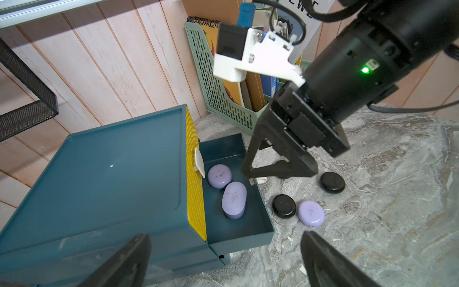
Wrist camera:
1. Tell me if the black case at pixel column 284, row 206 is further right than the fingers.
yes
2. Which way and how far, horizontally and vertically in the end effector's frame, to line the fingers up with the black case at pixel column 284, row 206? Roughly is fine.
The in-plane displacement from the gripper axis to the black case at pixel column 284, row 206 amounts to 12 cm to the right and 17 cm down.
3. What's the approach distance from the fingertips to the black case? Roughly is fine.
The black case lies ahead of the gripper tips, along the gripper axis, by 18 cm.
